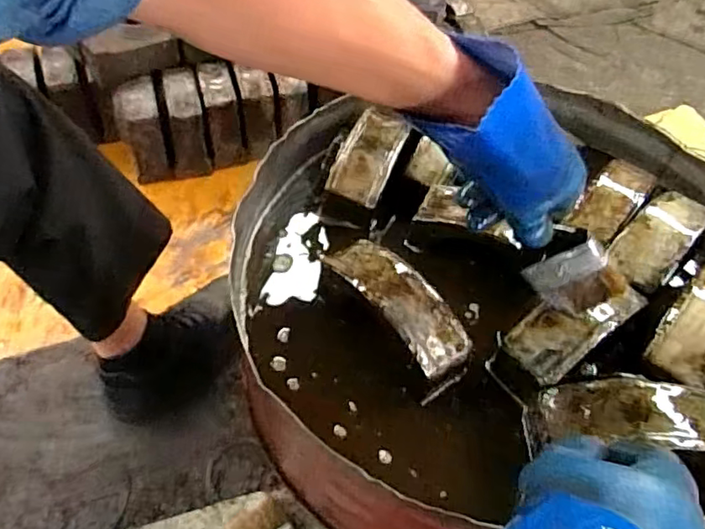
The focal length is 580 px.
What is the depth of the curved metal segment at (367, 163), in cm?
67.4
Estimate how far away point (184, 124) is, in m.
1.158
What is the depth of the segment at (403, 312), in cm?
54.4
